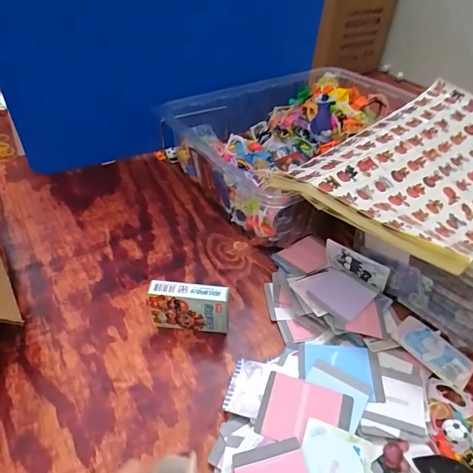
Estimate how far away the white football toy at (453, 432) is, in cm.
36.5
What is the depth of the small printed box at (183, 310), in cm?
45.7
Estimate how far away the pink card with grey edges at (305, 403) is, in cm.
37.6
